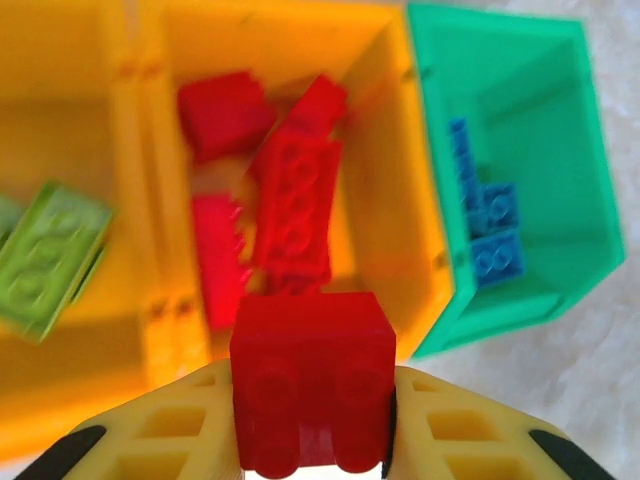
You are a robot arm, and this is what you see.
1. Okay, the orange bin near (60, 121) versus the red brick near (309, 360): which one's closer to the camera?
The closer one is the red brick.
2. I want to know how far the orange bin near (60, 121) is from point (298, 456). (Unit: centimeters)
My estimate is 20.3 cm.
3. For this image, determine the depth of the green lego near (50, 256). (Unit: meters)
That's 0.173 m.
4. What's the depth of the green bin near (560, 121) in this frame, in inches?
About 9.3 in.
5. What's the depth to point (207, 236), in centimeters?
Roughly 18.9 cm.
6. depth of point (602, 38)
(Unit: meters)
I'd say 0.346 m.
